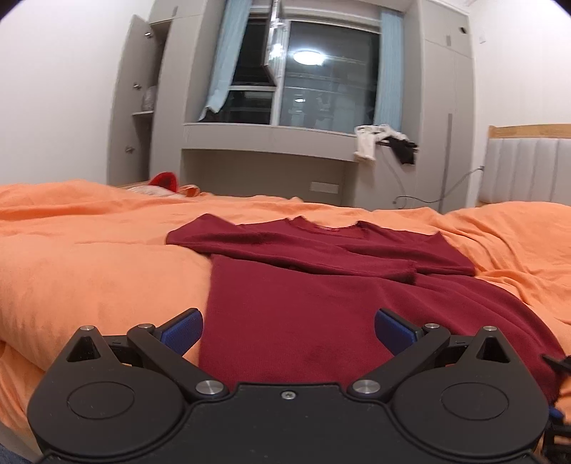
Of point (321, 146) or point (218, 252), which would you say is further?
point (321, 146)

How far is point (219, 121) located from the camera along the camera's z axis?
1997 millimetres

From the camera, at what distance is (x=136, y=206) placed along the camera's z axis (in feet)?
1.850

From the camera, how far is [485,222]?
2.049 feet

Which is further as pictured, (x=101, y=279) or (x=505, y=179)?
(x=505, y=179)

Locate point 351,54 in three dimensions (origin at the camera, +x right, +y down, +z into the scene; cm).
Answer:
(62.8, -206.4, 230.4)

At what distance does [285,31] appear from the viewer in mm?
2110

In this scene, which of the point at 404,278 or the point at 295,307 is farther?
the point at 404,278

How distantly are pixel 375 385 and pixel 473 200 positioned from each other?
2301 millimetres

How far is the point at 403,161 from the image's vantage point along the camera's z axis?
5.996 feet

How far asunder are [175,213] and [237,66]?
2365 millimetres

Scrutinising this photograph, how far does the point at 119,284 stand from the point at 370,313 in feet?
0.677

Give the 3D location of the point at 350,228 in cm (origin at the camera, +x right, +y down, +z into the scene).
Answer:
(12.7, -3.8, 58.3)

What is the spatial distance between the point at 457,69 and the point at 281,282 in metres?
2.480

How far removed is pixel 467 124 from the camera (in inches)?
67.50

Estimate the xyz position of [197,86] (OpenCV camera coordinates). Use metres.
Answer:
(-0.795, -1.308, 1.826)

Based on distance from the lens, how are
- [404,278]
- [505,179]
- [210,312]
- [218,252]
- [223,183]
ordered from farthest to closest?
1. [223,183]
2. [505,179]
3. [218,252]
4. [404,278]
5. [210,312]

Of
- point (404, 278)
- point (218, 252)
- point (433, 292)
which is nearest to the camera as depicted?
point (433, 292)

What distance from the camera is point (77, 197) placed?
47.2cm

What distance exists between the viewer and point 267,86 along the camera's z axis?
228.1cm

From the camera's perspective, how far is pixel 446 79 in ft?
5.321

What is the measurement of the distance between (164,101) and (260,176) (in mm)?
1101

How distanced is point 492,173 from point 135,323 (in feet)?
5.956
